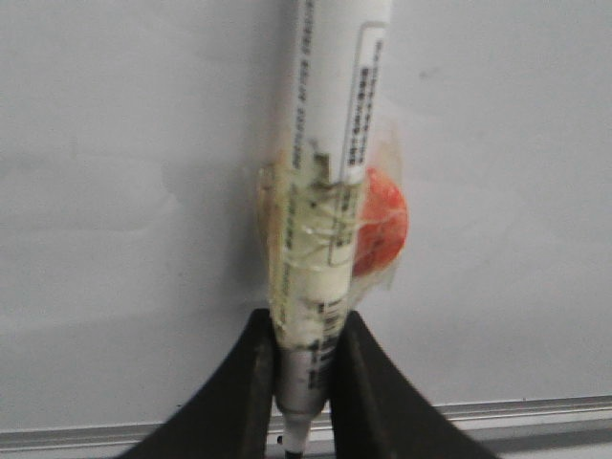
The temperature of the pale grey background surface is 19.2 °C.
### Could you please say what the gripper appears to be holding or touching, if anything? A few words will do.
A white, pen-like object

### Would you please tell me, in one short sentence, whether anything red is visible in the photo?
Yes, there is a rounded red patch visible.

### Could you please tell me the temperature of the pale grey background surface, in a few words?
19.2 °C

### Depth to the marker pen near (x=319, y=143), please. (in cm) No need to be exact.
9 cm

### Tell me the distance from the viewpoint to the point at (x=580, y=138). (in cm) No need to be exact.
13 cm

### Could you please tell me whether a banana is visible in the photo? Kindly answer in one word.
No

